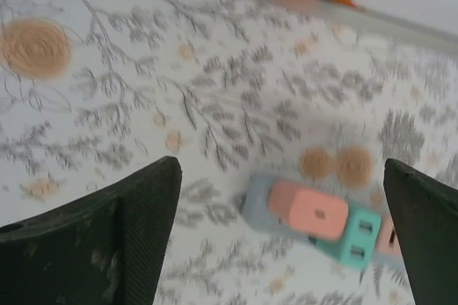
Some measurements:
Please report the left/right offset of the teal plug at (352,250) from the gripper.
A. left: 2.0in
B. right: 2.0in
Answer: B
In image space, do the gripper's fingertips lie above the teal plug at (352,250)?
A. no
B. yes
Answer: B
